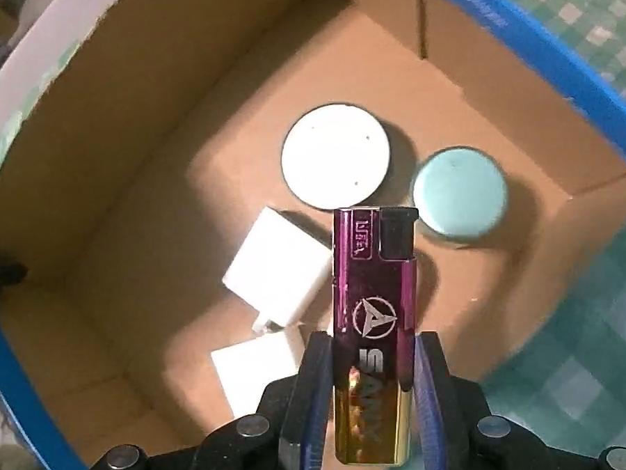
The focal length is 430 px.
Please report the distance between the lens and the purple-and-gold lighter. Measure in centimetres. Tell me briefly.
Approximately 11.5 cm.

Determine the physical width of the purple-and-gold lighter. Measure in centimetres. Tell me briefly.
Best guess: 2.1 cm.

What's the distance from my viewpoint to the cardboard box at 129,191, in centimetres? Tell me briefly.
Approximately 27.1 cm.

